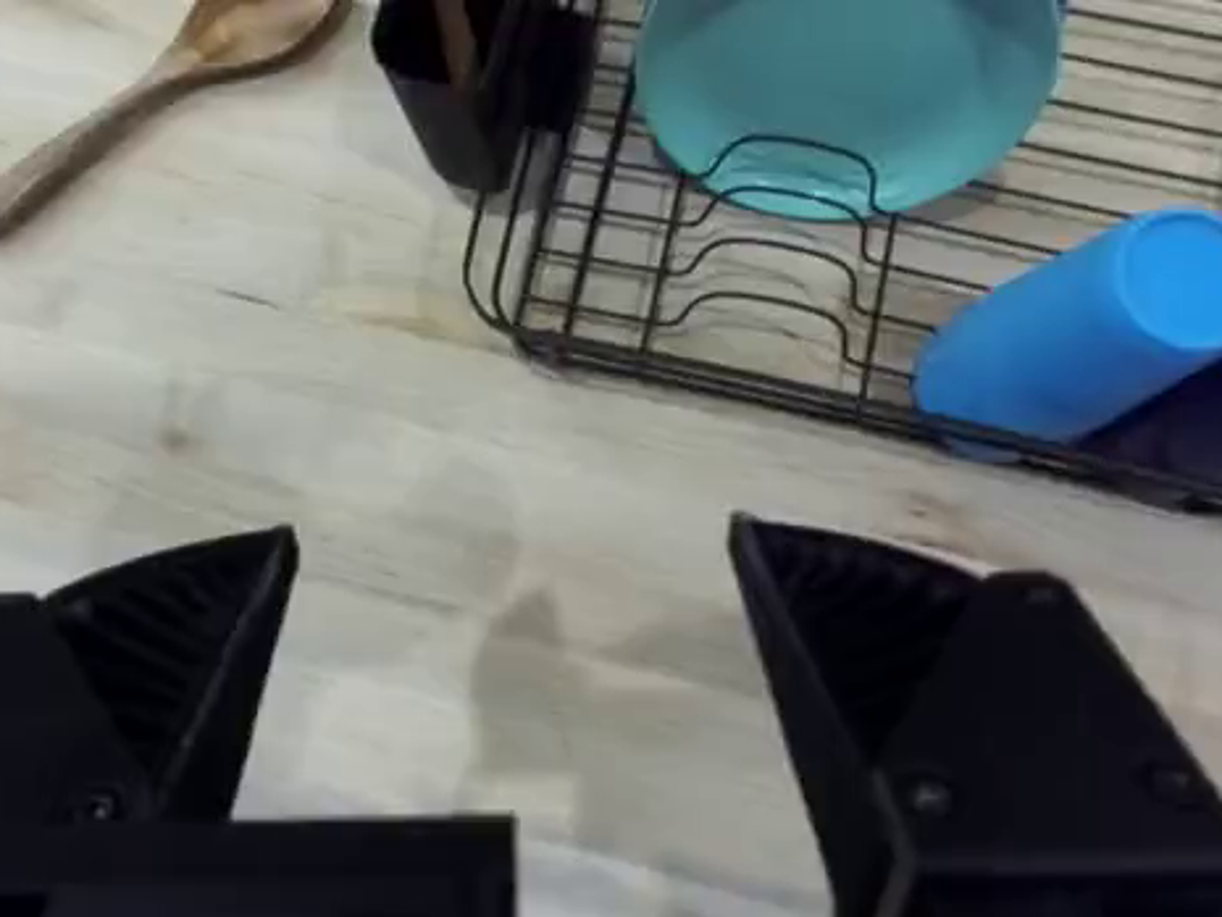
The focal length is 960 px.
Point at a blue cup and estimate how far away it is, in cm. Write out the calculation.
Location: (1081, 332)
Edges: (1051, 262), (1133, 409)
Size in pixels = sqrt((1133 - 1051)^2 + (409 - 262)^2) = 168 px
Real size ≈ 6.6 cm
Distance = focal length * real size / size in pixels = 960 * 6.6 / 168 = 37.7 cm
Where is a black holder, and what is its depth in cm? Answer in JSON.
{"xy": [476, 95], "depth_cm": 39.5}
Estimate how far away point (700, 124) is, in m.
0.478
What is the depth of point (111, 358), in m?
0.517
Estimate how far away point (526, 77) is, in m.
0.466
